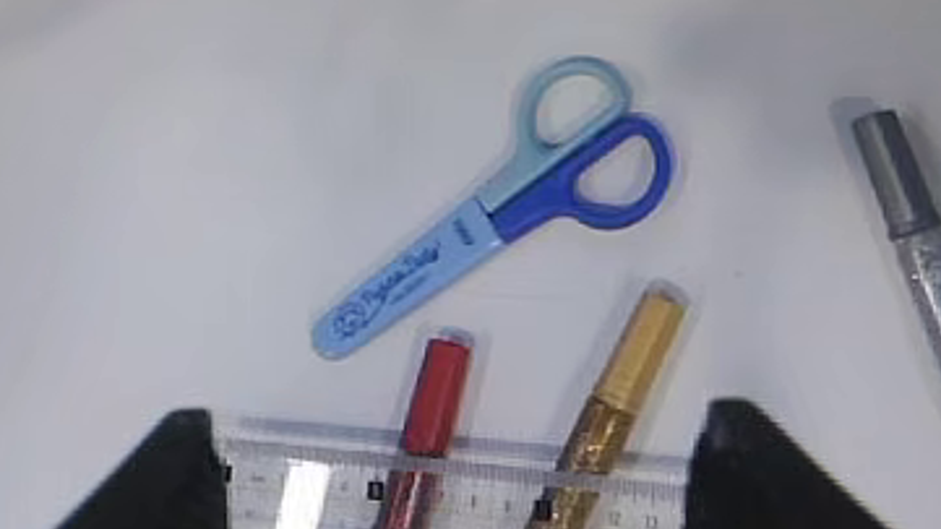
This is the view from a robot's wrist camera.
In this image, is the scissors seen at (538, 188) less than 200 millimetres from the tips of the fingers?
a: Yes
b: No
Answer: b: No
How far is the ruler seen at (306, 480) from the end of the gripper fingers?
a: 121 millimetres
b: 181 millimetres
c: 409 millimetres
d: 272 millimetres
Answer: d: 272 millimetres
